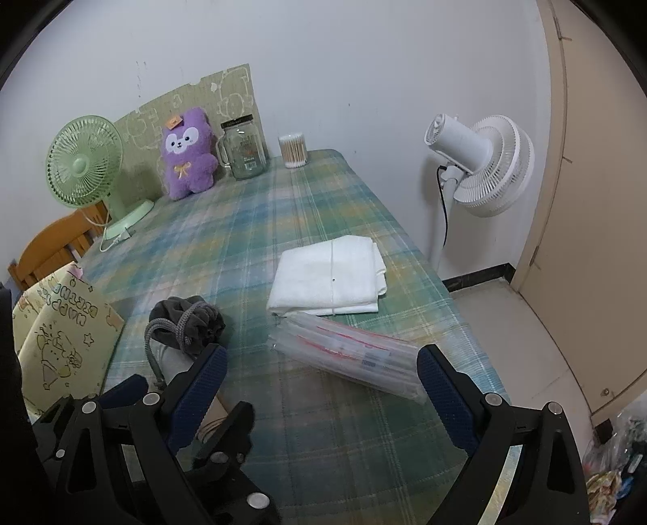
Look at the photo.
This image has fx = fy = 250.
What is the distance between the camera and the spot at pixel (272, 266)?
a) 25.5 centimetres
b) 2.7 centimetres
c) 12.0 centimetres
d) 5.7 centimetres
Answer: a)
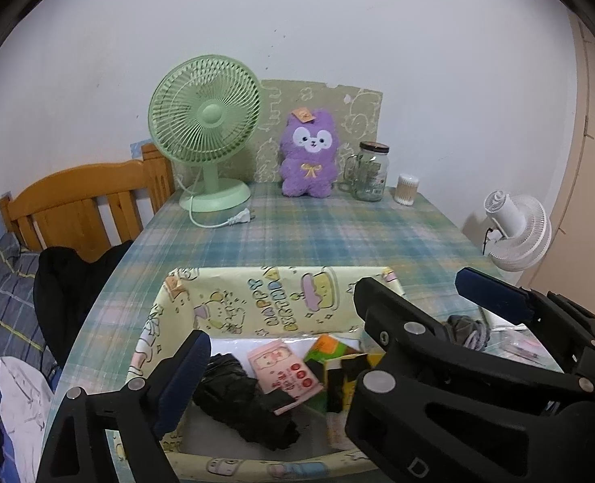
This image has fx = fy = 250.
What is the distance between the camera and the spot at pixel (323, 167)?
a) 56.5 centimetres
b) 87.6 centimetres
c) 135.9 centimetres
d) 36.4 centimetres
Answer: a)
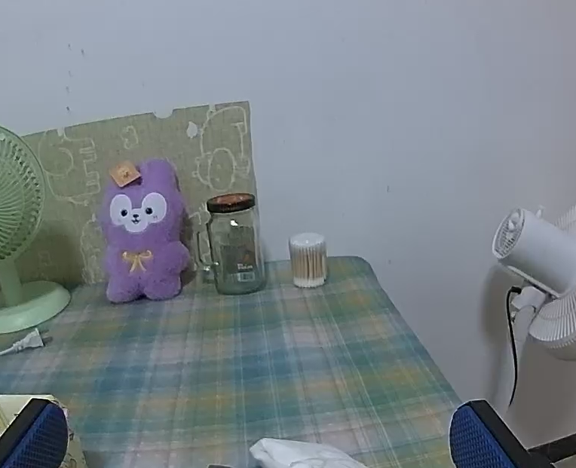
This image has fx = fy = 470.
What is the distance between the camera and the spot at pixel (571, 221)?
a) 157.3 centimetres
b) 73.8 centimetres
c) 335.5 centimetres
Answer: b)
